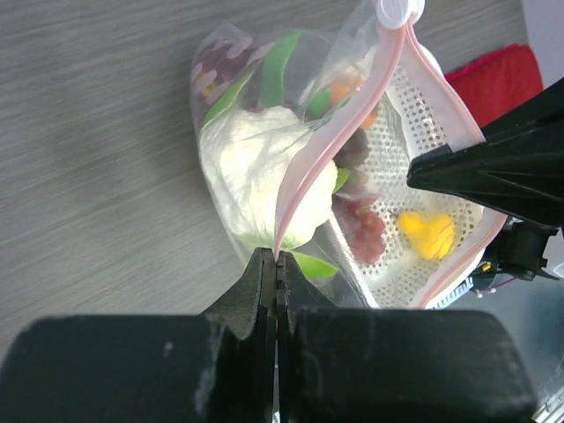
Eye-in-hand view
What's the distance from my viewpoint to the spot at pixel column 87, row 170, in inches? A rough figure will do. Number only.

15

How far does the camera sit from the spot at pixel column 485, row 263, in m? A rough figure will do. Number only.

0.65

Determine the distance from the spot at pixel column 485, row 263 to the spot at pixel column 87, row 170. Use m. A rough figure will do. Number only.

0.67

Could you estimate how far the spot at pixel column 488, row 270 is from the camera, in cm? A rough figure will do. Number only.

65

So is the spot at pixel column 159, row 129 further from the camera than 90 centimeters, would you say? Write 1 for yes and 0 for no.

0

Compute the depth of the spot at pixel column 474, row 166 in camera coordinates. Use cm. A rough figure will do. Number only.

17

